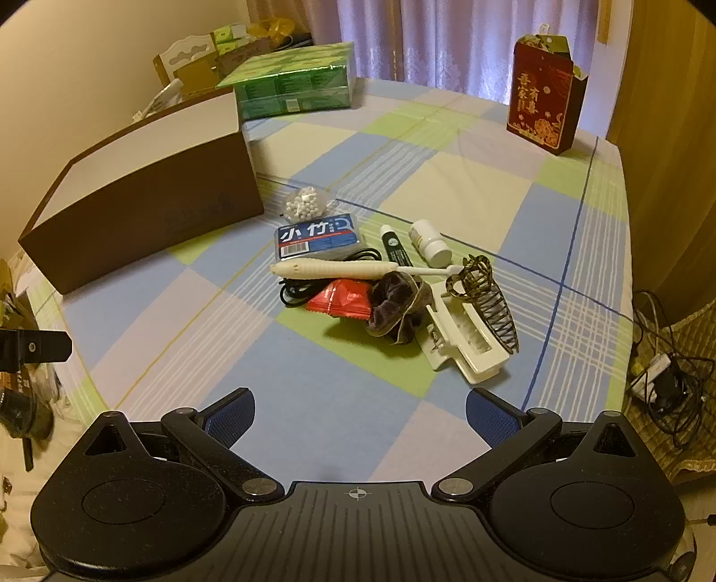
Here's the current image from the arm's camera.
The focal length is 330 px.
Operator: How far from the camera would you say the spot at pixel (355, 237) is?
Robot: roughly 12.4 inches
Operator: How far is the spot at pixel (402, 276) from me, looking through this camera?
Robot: roughly 10.4 inches
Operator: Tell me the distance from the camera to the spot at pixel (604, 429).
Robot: roughly 2.7 inches
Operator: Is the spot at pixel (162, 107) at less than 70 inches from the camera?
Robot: yes
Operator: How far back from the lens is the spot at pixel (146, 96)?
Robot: roughly 44.6 inches
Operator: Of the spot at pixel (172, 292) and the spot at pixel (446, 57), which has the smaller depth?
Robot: the spot at pixel (172, 292)
